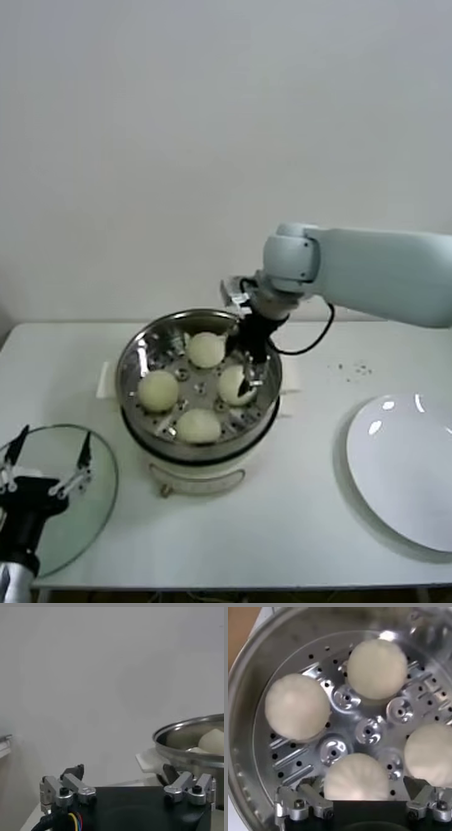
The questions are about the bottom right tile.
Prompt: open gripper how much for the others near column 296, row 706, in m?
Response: 0.071 m

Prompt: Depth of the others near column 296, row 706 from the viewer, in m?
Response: 0.226 m

